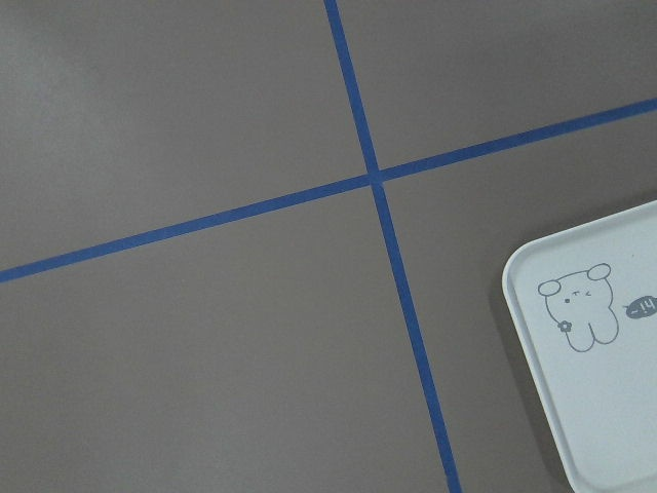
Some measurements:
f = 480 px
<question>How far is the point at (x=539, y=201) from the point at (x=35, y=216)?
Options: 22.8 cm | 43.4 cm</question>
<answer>43.4 cm</answer>
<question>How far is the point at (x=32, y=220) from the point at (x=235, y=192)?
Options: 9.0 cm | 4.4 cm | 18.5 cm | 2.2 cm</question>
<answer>18.5 cm</answer>
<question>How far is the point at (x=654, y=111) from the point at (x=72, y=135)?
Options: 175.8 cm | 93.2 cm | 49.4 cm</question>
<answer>49.4 cm</answer>
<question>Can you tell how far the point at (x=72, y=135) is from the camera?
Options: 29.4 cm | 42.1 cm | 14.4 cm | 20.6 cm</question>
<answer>42.1 cm</answer>
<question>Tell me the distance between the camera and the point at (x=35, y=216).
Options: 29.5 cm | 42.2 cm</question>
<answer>42.2 cm</answer>
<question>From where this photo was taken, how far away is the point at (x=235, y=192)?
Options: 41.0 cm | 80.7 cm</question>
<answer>41.0 cm</answer>
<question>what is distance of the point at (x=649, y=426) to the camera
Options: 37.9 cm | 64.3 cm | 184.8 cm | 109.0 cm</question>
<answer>37.9 cm</answer>
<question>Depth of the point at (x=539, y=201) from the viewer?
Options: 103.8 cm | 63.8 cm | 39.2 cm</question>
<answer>39.2 cm</answer>
